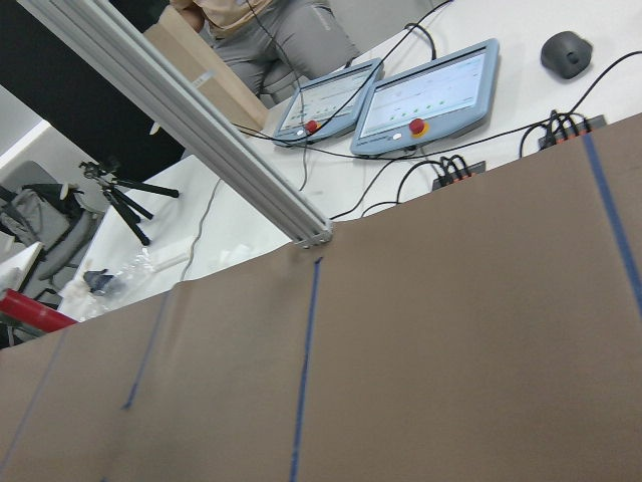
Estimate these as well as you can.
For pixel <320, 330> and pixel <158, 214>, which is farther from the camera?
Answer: Pixel <158, 214>
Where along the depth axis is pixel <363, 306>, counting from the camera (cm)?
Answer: About 63.5 cm
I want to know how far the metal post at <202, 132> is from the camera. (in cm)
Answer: About 58.7 cm
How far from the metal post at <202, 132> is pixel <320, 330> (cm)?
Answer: About 31.3 cm
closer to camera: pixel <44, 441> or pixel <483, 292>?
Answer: Pixel <483, 292>
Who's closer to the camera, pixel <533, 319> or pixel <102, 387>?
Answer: Pixel <533, 319>
